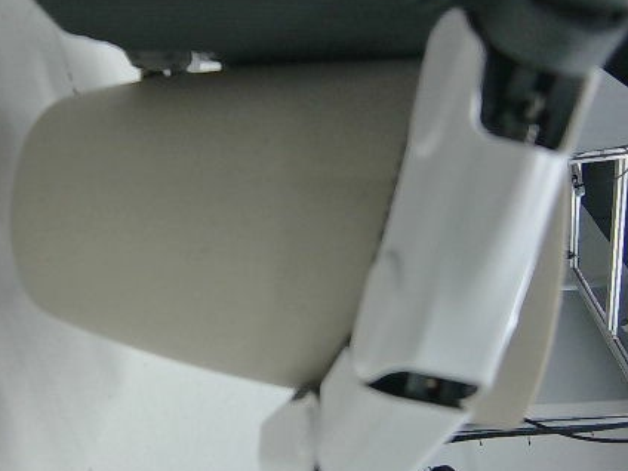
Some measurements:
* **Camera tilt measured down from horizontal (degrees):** 6 degrees
